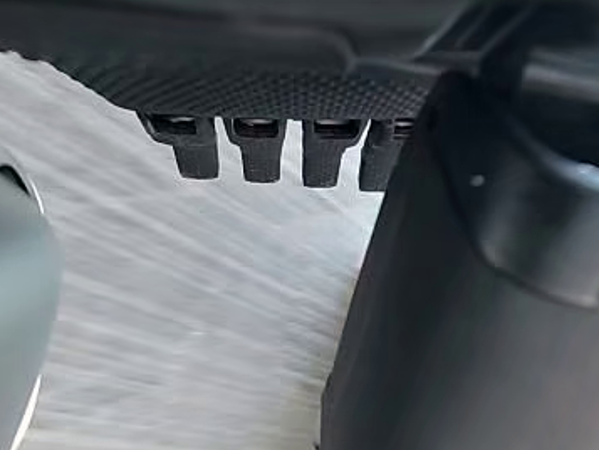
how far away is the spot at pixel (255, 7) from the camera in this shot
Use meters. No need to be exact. Roughly 0.05 m from the viewpoint.
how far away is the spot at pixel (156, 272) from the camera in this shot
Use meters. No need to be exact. Roughly 0.74 m from the viewpoint.
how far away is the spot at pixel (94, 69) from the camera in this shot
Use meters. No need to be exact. Roughly 0.07 m from the viewpoint.
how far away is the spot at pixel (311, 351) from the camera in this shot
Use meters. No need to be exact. Roughly 0.99 m from the viewpoint.
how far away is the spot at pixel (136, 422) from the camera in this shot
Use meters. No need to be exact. Roughly 0.73 m from the viewpoint.
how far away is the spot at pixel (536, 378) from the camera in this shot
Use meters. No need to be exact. Roughly 0.04 m from the viewpoint.
